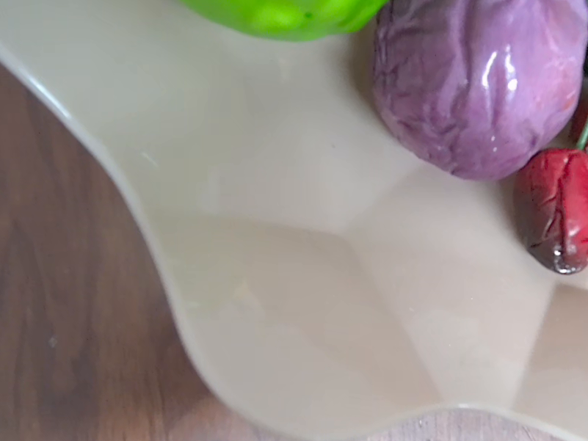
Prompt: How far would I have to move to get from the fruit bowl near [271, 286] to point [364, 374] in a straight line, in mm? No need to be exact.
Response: Best guess: 26 millimetres.

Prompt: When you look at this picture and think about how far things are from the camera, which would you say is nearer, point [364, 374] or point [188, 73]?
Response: Point [364, 374].

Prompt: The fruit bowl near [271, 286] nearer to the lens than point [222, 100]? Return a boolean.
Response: true

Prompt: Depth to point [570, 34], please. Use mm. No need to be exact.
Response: About 109 millimetres from the camera.

